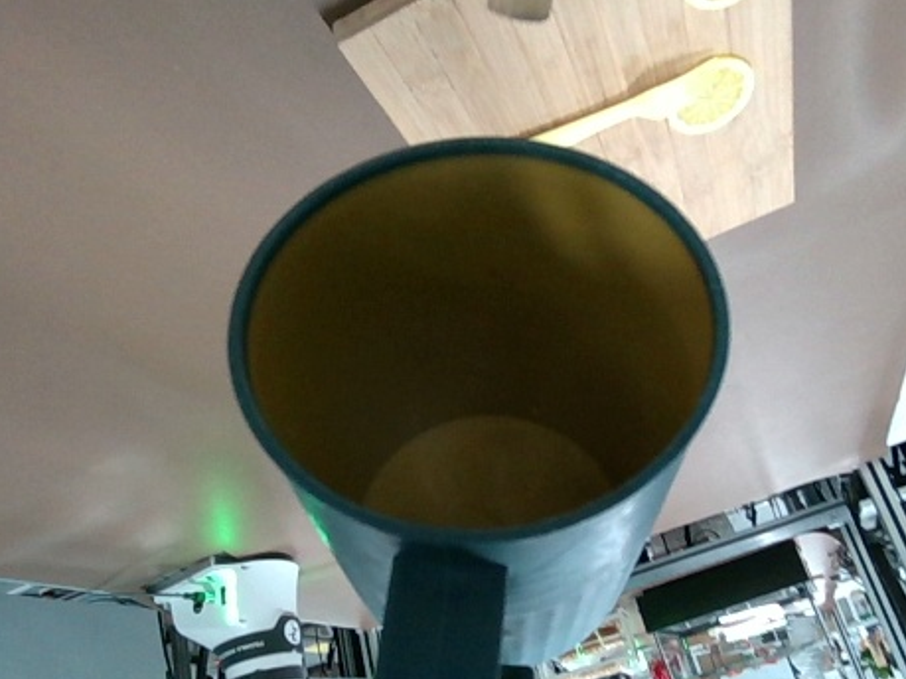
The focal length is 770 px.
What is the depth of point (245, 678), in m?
1.072
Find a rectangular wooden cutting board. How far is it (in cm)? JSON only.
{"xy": [449, 68], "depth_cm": 43.0}
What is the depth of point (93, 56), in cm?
38.5
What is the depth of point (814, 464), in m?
1.498
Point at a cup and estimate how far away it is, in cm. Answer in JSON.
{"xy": [480, 338], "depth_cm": 18.8}
